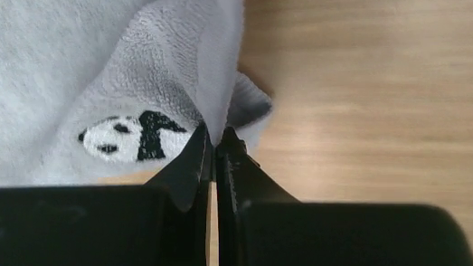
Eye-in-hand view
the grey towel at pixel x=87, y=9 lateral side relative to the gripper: left
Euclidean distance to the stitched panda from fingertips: 4.4 cm
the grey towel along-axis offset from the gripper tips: 3.8 cm
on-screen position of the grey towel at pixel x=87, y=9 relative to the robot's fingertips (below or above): above
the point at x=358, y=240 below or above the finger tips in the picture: below
